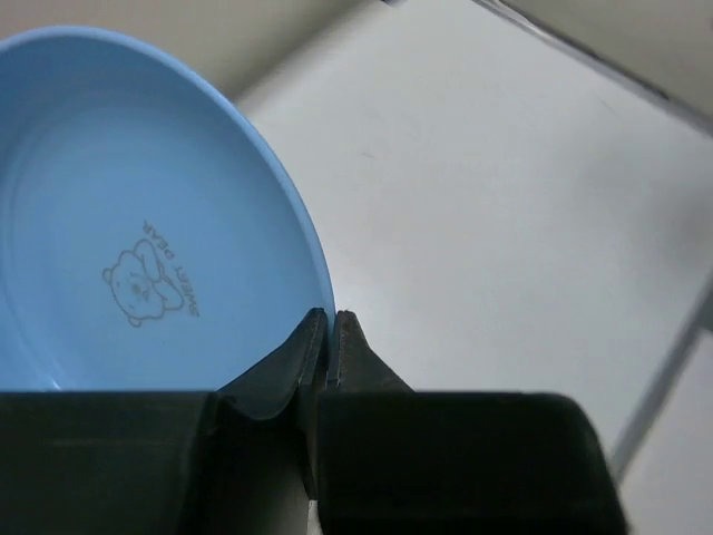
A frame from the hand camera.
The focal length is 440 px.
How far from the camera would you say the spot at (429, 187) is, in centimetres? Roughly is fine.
64 cm
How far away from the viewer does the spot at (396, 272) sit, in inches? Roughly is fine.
23 in
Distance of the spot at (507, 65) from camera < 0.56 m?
no
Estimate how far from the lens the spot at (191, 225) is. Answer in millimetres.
173 mm
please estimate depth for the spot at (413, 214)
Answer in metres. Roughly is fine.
0.62 m
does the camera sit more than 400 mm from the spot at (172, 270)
no
